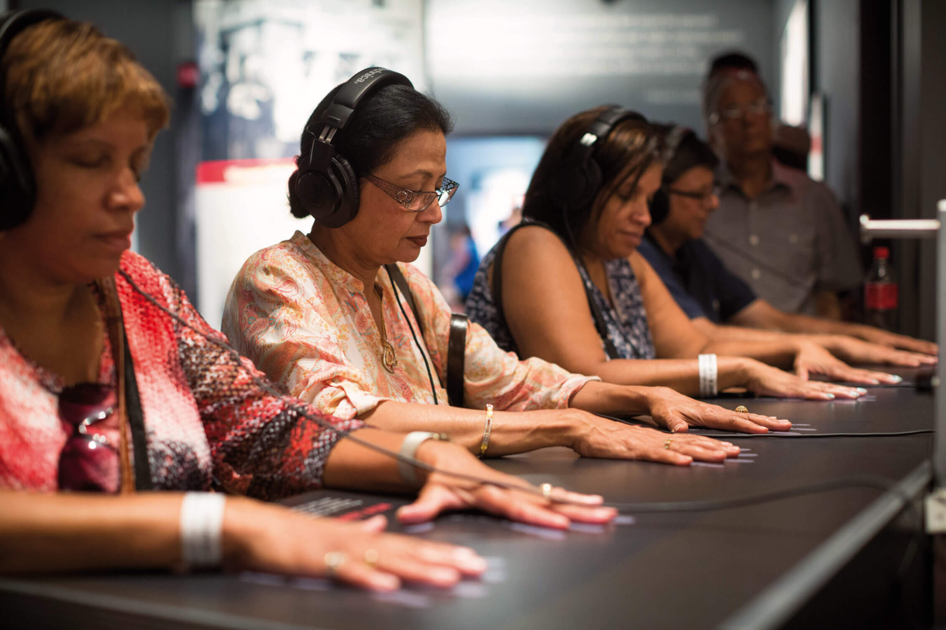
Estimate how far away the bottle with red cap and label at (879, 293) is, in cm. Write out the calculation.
Edge pixels: (881, 245), (881, 328)
True span: about 30.6 cm
Span in pixels = 328 - 245 = 83 px
Focal length: about 840 px
Depth = focal length * true span / span in pixels = 840 * 30.6 / 83 = 309.7 cm
